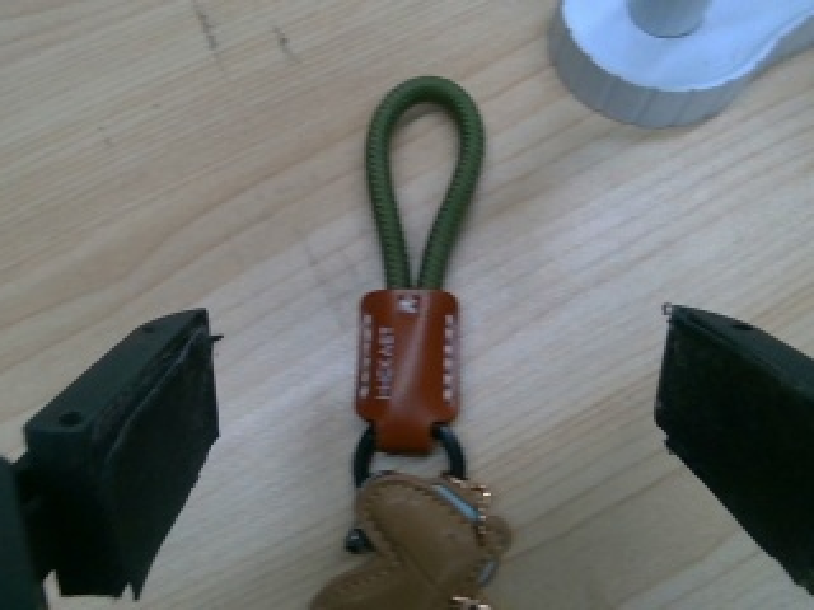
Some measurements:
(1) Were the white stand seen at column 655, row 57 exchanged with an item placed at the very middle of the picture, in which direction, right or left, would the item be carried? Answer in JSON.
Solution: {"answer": "right"}
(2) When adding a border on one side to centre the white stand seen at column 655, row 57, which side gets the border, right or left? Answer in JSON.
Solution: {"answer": "right"}
